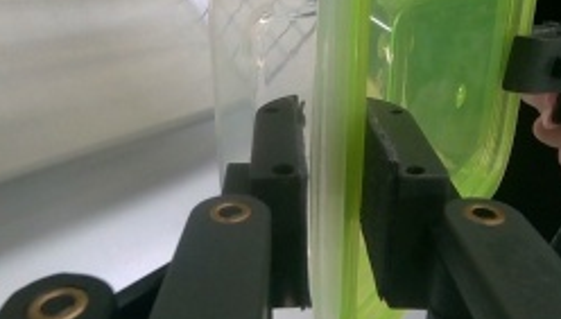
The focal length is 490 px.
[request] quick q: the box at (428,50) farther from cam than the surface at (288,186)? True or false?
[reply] true
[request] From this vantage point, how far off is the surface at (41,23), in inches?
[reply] ~13.8 inches
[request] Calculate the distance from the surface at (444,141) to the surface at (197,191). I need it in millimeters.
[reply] ~215 millimeters
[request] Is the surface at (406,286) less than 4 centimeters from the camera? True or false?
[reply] false
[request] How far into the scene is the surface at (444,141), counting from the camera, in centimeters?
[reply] ~20.3 centimeters
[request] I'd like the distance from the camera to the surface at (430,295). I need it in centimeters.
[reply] ~8.4 centimeters
